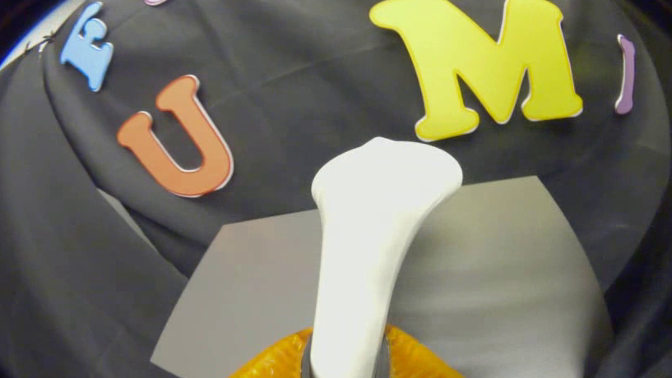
### At what distance from the camera does the grey tabletop at (504, 276) appear?
~18.1 centimetres

### Which is the far one, the white garment steamer at (366, 243) or the spot at (539, 215)?
the spot at (539, 215)

### Which of the spot at (177, 67) and the spot at (500, 255) is at the front, depth-wise?
the spot at (500, 255)

### which is nearer, the spot at (293, 55) or the spot at (227, 160)
the spot at (293, 55)

